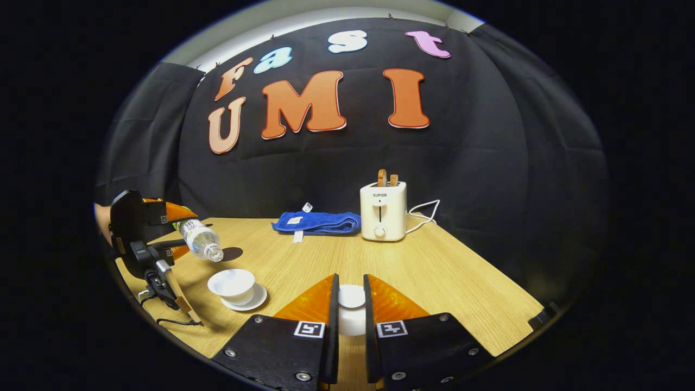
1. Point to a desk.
x=434, y=277
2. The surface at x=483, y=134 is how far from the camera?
~47.4 centimeters
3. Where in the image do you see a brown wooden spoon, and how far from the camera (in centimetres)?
There isn't a brown wooden spoon in this view.
